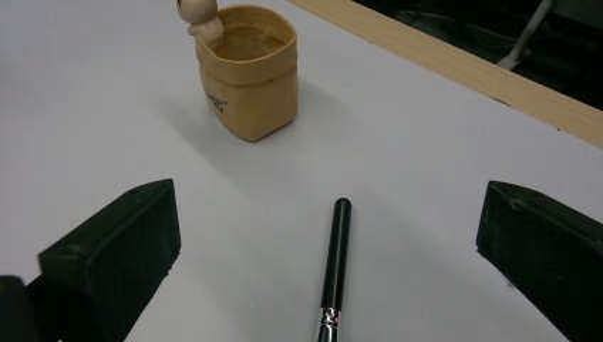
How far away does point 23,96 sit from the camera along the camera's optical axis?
0.952ft

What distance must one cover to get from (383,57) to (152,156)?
25.3 cm

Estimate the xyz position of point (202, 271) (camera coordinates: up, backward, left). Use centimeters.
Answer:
(-6.3, -19.2, 6.1)

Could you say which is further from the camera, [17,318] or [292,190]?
[292,190]

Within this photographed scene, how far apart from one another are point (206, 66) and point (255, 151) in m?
0.074

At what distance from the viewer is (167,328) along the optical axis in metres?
0.172

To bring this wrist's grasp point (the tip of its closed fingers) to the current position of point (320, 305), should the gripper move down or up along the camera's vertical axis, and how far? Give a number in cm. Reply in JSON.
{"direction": "down", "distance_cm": 7.0}

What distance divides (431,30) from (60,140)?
1.741 meters

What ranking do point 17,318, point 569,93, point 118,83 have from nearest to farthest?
point 17,318 < point 118,83 < point 569,93

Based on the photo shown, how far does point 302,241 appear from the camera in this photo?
20.5 centimetres

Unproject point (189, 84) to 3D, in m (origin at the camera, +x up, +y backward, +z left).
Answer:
(0.084, -0.305, 0.110)

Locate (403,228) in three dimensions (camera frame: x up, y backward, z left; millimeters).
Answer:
(-40, -211, -70)

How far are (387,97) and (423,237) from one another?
14.4 cm

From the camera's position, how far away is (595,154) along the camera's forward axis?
0.254 m

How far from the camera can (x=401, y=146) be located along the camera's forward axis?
0.257 meters

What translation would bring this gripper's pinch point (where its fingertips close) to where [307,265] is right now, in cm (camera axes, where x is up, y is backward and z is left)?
(-5.4, -8.3, 0.4)

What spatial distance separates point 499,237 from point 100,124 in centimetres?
30.2

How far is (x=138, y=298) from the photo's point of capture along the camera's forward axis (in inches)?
2.73

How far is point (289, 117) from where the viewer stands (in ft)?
0.844

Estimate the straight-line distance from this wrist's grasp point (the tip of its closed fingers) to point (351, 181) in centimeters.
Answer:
12.6

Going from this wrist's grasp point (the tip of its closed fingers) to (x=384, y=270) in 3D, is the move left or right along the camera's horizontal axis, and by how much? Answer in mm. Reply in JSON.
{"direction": "right", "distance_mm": 44}

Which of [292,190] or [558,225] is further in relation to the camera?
[292,190]

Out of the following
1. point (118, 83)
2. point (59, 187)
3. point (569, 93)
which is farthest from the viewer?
point (569, 93)

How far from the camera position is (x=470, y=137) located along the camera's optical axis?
0.866 ft

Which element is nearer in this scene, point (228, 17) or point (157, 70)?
point (228, 17)

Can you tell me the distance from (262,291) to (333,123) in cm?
15.3

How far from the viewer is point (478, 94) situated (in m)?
0.298
